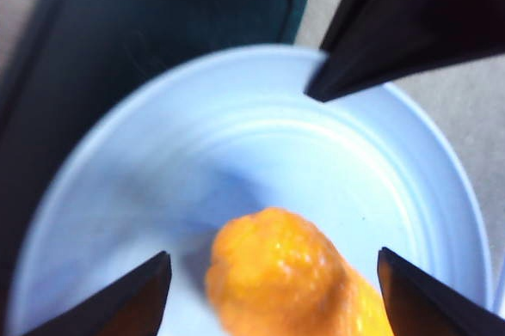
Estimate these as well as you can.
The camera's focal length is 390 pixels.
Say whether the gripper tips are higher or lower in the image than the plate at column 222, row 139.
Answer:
Lower
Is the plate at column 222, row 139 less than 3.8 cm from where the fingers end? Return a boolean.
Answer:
False
